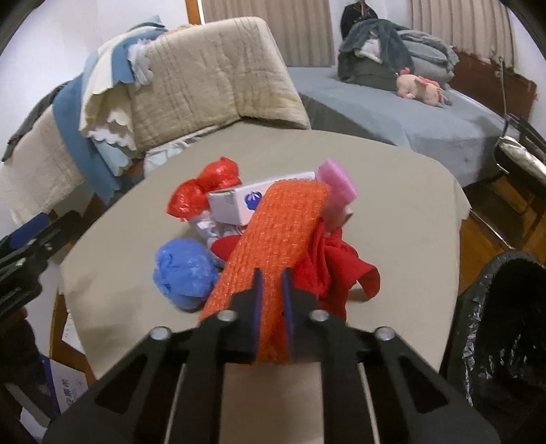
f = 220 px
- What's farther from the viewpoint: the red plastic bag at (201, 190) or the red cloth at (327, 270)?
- The red plastic bag
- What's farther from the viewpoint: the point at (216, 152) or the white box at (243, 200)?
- The point at (216, 152)
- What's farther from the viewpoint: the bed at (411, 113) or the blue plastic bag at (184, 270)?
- The bed
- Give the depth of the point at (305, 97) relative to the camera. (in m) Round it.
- Roughly 0.98 m
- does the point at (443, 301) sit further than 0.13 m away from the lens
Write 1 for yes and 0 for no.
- 1
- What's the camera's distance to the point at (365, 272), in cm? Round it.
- Roughly 14 cm
